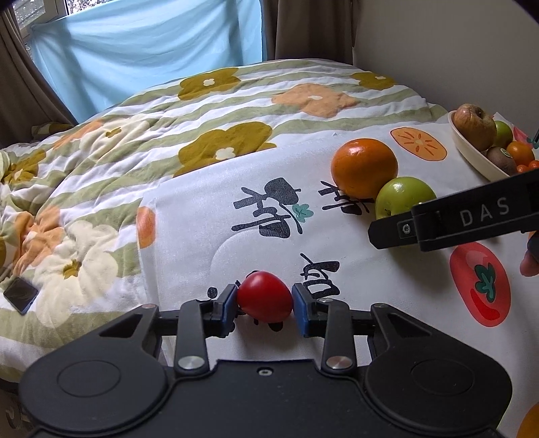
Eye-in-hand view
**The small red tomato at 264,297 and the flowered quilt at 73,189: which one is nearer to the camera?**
The small red tomato

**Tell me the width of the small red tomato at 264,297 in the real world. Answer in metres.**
0.034 metres

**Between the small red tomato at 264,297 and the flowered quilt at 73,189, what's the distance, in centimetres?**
76.5 centimetres

